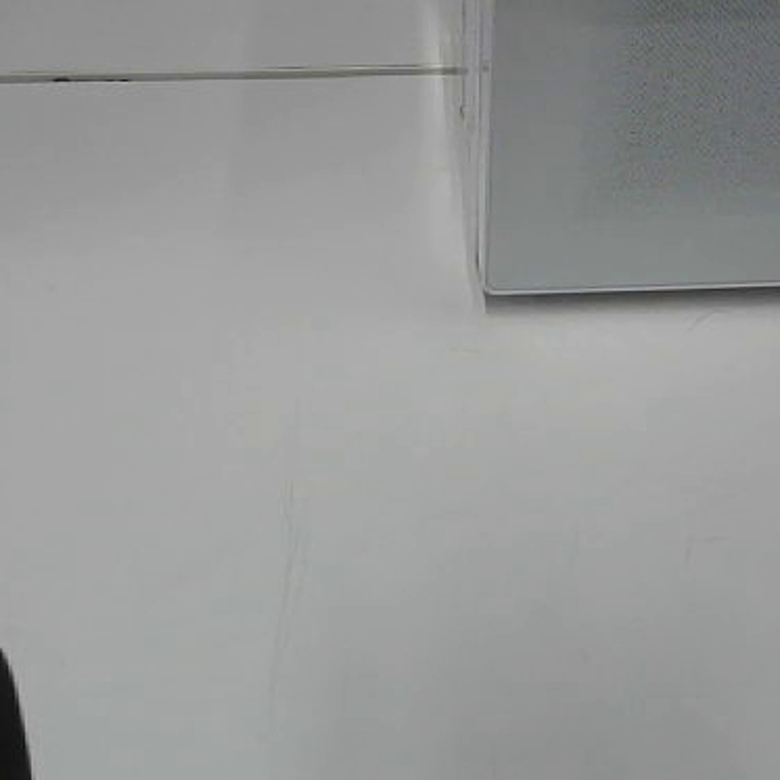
1. image from the wrist: is it up or down to get on the white microwave at pixel (661,141)
A) down
B) up
B
2. What forward advance puts the fingertips level with the white microwave at pixel (661,141)?
A) 36.7 centimeters
B) 73.9 centimeters
A
3. side-to-side offset of the white microwave at pixel (661,141) from fingertips
A) right: 10.1 centimeters
B) left: 10.1 centimeters
A
